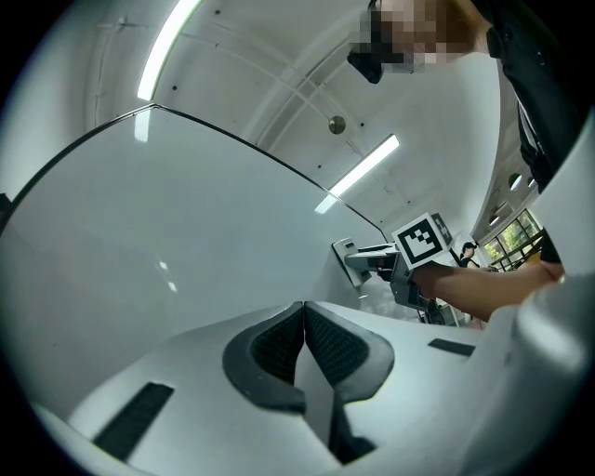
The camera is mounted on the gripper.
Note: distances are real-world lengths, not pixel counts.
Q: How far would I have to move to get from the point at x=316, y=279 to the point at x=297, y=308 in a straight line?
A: Looks like 14.6 cm.
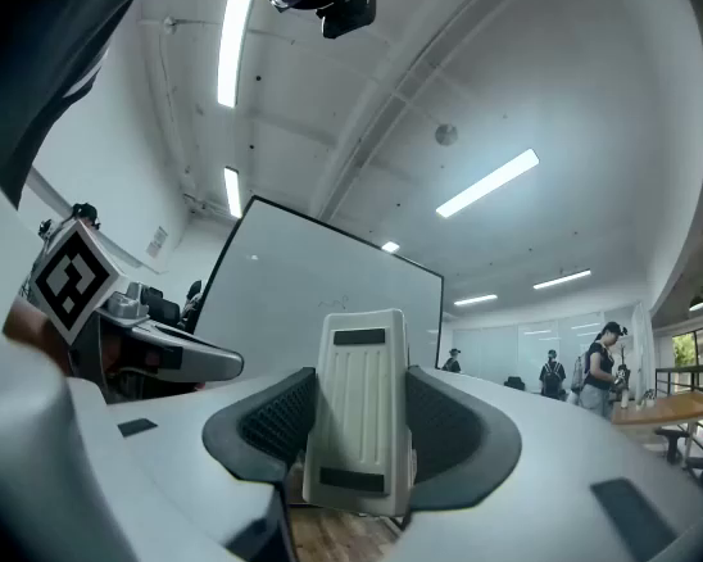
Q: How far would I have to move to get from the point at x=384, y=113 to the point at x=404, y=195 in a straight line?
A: Looks like 113.6 cm.
